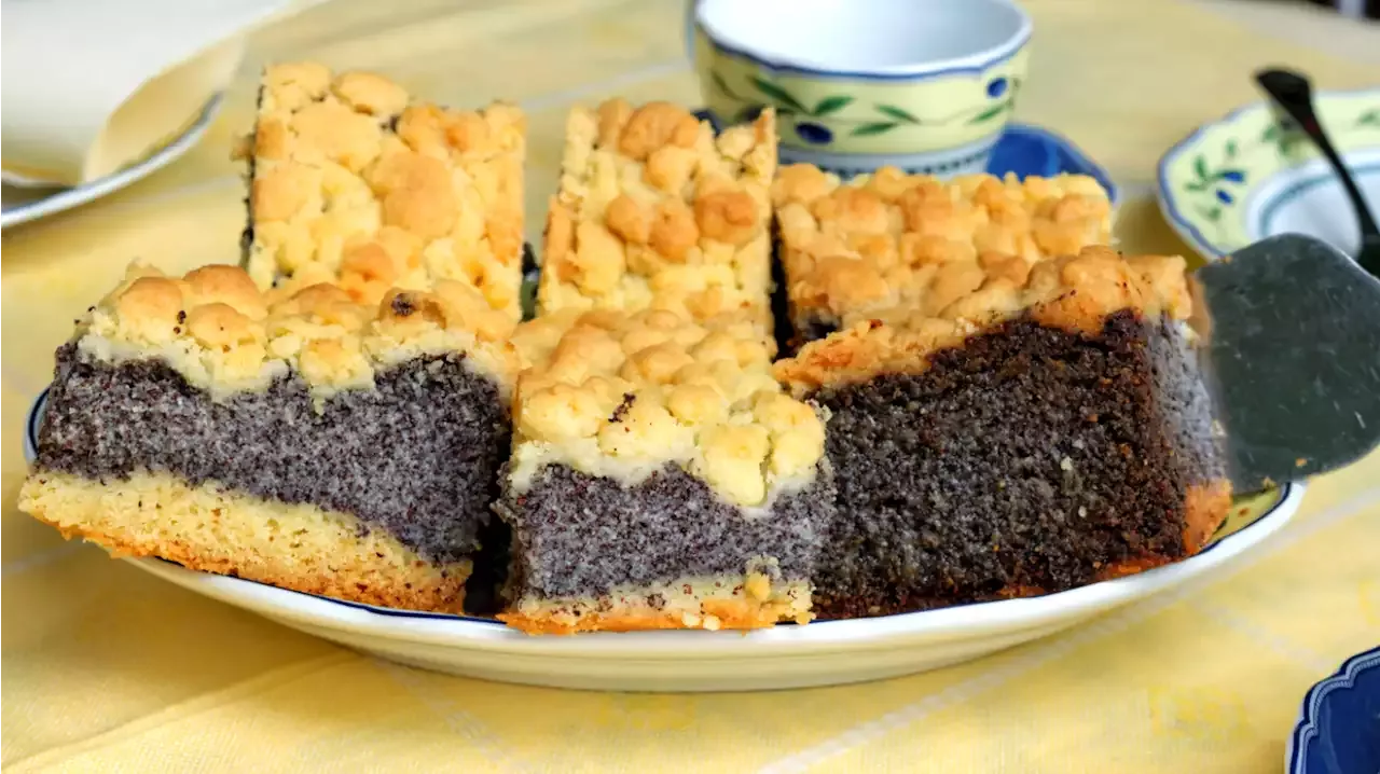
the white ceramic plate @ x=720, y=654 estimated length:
23.7 centimetres
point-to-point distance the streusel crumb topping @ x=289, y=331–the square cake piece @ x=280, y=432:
2.1 centimetres
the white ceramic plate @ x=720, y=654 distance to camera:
44.4 centimetres
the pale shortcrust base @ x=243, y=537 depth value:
46.7 centimetres
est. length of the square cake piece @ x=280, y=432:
9.7 centimetres
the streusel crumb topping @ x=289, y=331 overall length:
8.9 centimetres
